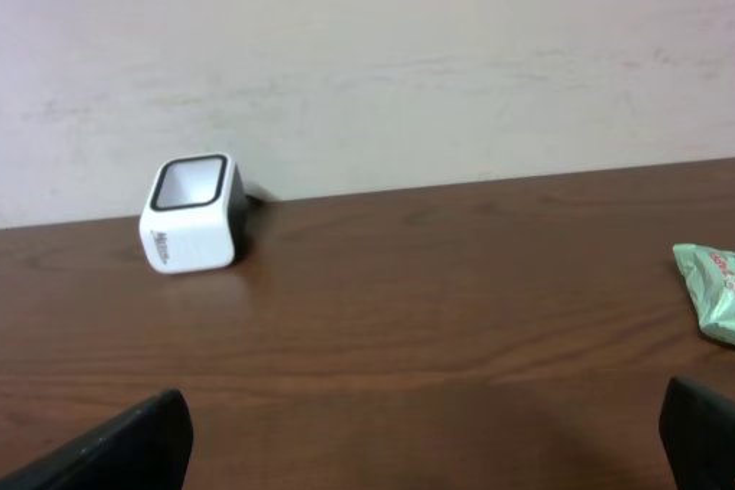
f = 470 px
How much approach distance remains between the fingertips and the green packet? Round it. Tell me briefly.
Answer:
Still 22 centimetres.
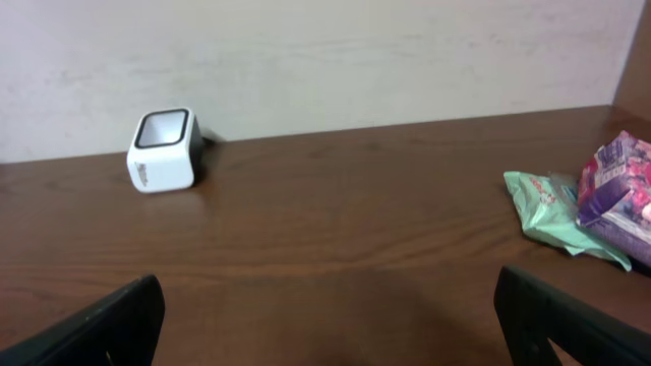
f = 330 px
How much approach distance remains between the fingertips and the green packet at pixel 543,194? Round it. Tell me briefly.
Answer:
Still 24 centimetres.
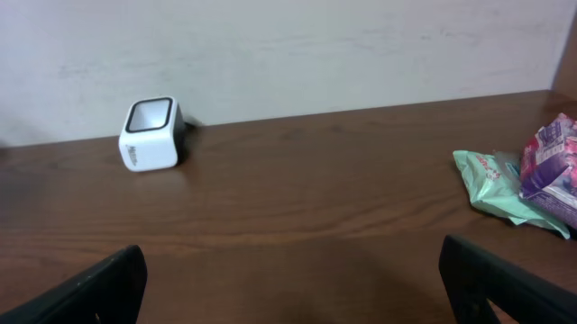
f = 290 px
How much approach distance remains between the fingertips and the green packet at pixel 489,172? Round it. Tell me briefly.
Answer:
Still 23 centimetres.
